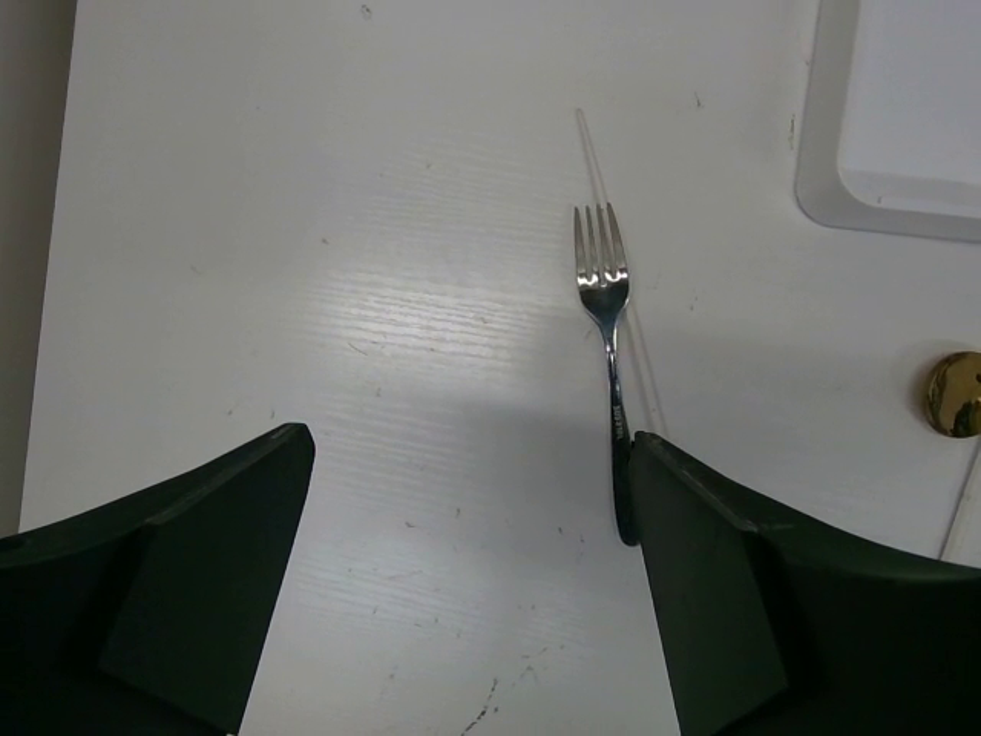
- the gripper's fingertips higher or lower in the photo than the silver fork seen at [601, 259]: Lower
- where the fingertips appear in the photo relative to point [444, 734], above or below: Above
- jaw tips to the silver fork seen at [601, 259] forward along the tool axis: 14.5 centimetres
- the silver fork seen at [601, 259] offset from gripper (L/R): Right: 5.8 centimetres
